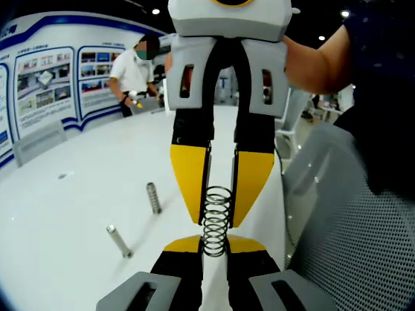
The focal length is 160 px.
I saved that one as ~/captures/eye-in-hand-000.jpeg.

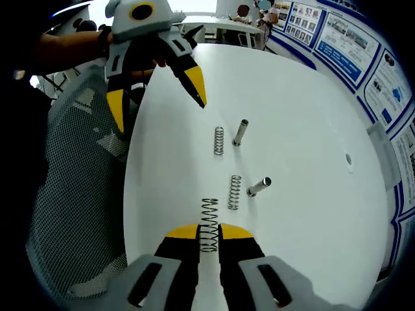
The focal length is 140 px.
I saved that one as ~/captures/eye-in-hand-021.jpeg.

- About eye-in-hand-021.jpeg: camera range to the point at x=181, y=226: 17.7 cm
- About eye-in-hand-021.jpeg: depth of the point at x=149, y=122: 25.6 cm
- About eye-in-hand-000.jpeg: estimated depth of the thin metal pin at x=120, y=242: 14.8 cm
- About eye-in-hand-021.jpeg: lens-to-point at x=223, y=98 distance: 29.9 cm
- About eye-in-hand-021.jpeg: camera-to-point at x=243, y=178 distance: 21.7 cm
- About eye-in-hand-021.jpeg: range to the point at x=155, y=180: 20.5 cm
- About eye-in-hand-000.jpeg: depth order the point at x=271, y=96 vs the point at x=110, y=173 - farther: the point at x=110, y=173
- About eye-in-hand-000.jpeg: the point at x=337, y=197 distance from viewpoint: 15.9 cm
